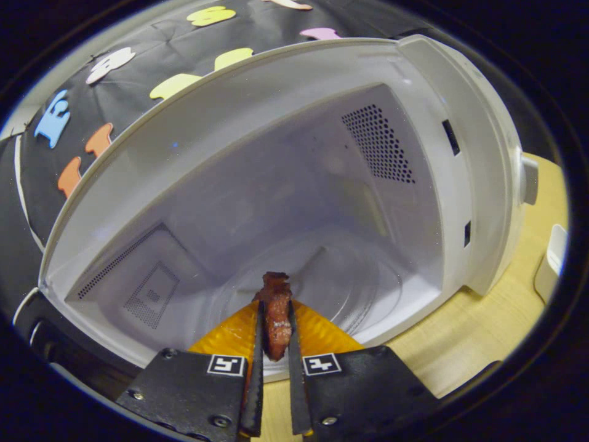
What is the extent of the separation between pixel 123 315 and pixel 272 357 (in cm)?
15.6

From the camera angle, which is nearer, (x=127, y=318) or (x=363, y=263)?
(x=127, y=318)

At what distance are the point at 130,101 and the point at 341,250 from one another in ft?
2.386

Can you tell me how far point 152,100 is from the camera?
1.179 feet

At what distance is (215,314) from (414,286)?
25.4 cm

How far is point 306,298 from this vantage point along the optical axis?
0.724 ft

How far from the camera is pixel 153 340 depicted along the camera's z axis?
126mm

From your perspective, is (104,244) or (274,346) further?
(274,346)

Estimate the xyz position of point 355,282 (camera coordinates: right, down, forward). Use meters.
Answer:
(0.074, 0.081, 0.216)

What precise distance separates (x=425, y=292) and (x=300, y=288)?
0.153 metres

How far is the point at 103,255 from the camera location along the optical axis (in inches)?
2.33

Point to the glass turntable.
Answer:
(351, 289)

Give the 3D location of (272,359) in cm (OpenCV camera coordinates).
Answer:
(-0.9, 8.5, 8.1)

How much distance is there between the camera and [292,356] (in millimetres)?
69

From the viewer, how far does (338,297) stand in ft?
0.676

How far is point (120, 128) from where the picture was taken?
340mm

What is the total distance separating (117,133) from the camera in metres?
0.339

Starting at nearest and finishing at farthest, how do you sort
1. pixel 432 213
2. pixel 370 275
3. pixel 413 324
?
pixel 432 213 < pixel 413 324 < pixel 370 275
